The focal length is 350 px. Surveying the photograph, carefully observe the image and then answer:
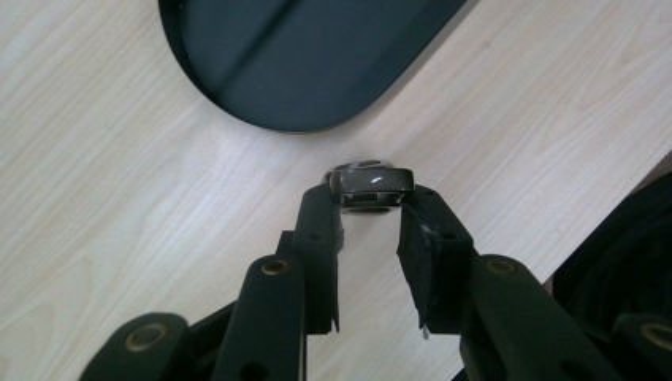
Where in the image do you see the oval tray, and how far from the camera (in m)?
[317,111], 0.232 m

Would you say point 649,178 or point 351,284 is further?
point 649,178

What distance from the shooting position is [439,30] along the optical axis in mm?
228

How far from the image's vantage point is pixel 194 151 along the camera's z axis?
228mm

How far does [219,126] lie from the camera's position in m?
0.228

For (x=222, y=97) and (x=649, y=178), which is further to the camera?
(x=649, y=178)

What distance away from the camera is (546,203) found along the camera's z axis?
0.246 m

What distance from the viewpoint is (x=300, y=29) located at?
225 millimetres

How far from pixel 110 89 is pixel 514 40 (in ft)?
0.891

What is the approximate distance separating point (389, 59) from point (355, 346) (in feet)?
0.665

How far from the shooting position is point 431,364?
9.95 inches

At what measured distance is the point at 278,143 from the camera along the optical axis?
0.232 metres

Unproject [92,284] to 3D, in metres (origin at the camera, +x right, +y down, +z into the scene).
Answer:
(-0.167, 0.064, 0.233)

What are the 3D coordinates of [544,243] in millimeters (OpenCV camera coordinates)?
(151, 38, 248)

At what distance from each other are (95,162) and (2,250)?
0.086 meters

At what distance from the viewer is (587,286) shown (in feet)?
1.005

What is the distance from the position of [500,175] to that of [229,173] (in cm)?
18.8
